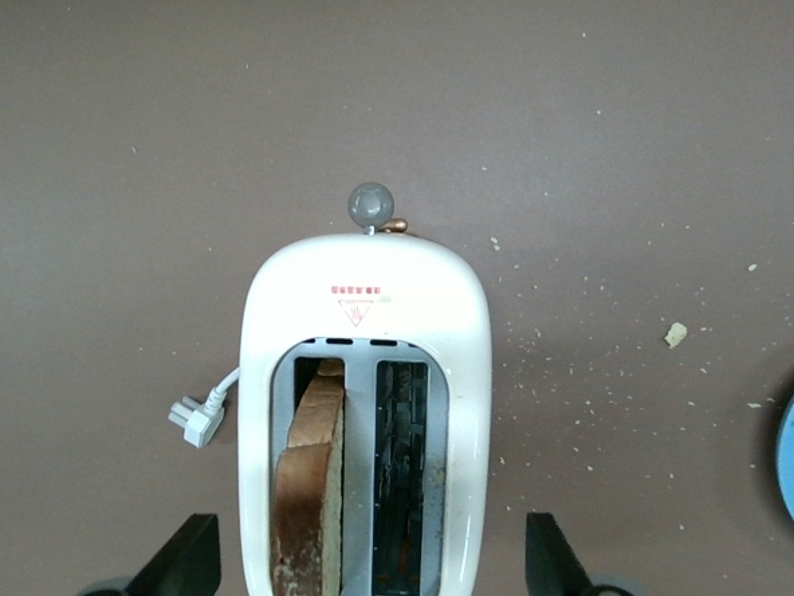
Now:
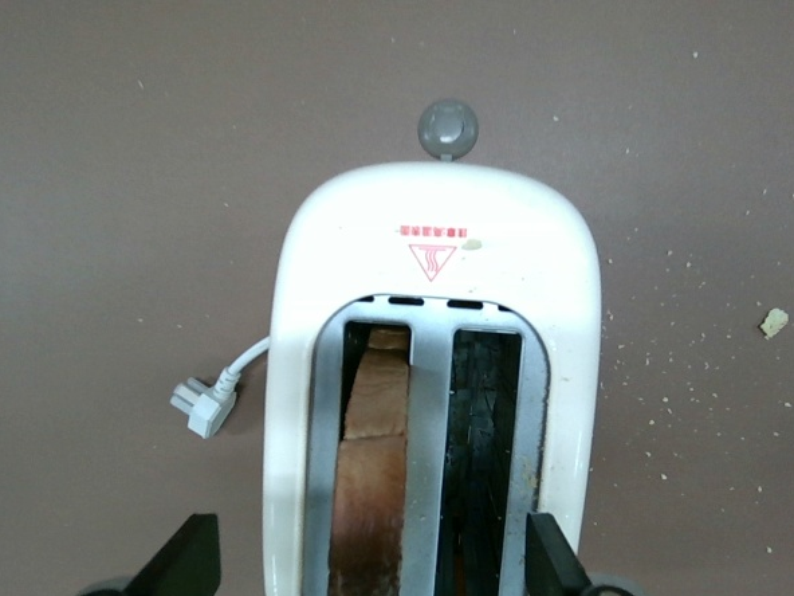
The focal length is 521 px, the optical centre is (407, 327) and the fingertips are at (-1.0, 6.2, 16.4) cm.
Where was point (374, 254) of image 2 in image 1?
[313, 307]
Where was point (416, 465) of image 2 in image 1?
[353, 464]
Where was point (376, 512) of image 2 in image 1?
[303, 498]
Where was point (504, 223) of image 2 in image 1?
[409, 281]
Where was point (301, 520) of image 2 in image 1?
[267, 510]
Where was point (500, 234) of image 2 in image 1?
[407, 290]
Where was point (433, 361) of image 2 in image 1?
[362, 386]
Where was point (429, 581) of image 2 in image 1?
[368, 553]
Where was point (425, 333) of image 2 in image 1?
[355, 365]
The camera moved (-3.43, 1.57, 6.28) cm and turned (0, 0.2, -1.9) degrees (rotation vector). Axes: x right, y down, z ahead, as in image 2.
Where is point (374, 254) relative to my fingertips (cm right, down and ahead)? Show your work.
In image 1: (313, 307)
Lens distortion: small
Without the rotation = (313, 307) rotated by (0, -0.2, 1.9) degrees = (312, 304)
Shift in x = 312 - 374 = -62 px
Pixels from centre = 312 - 407 = -95 px
Depth = (focal length * move right - pixels from centre * move ahead) / shift = (521 * (-3.43) - (-95) * 6.28) / (-62) = (-1787.03 - (-596.6)) / (-62) = -1190.43 / (-62) = 19.2 cm
Right of the camera = (x - centre x) * depth / focal length = (374 - 407) * 19.2 / 521 = -1.2 cm
Down from the camera = (y - centre y) * depth / focal length = (254 - 327) * 19.2 / 521 = -2.7 cm
From the fingertips = (right, down, depth) - fingertips = (-1.2, -2.7, 19.2) - (-1.0, 6.2, 16.4) = (-0.2, -8.9, 2.8) cm
Would the fingertips close on that exact spot? no
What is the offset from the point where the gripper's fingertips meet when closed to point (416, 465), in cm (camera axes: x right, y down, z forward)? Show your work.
In image 1: (353, 464)
Lens distortion: small
Without the rotation = (353, 464) rotated by (0, -0.2, 1.9) degrees = (347, 462)
Shift in x = 347 - 416 = -69 px
Pixels from centre = 347 - 407 = -60 px
Depth = (focal length * move right - pixels from centre * move ahead) / shift = (521 * (-3.43) - (-60) * 6.28) / (-69) = (-1787.03 - (-376.8)) / (-69) = -1410.23 / (-69) = 20.4 cm
Right of the camera = (x - centre x) * depth / focal length = (416 - 407) * 20.4 / 521 = 0.4 cm
Down from the camera = (y - centre y) * depth / focal length = (465 - 327) * 20.4 / 521 = 5.4 cm
From the fingertips = (right, down, depth) - fingertips = (0.4, 5.4, 20.4) - (-1.0, 6.2, 16.4) = (1.4, -0.8, 4.0) cm
Would the fingertips close on that exact spot? no
